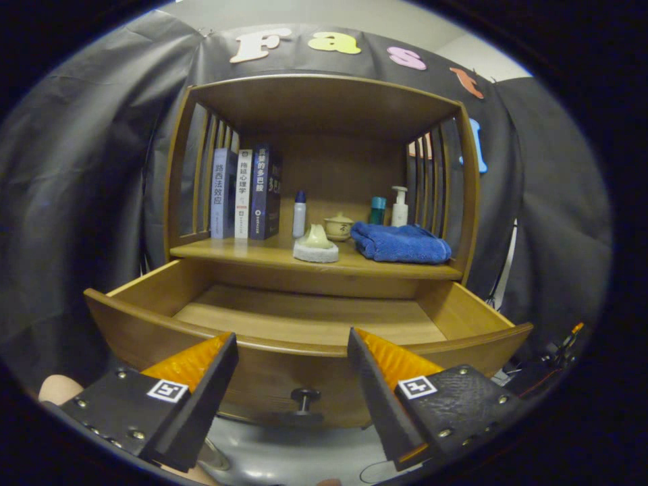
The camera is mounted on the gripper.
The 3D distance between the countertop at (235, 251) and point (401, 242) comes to 0.301 meters.
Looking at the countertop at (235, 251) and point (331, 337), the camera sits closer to point (331, 337).
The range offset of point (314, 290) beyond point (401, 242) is 0.102 meters.
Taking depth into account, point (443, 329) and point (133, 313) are 0.474 meters apart.
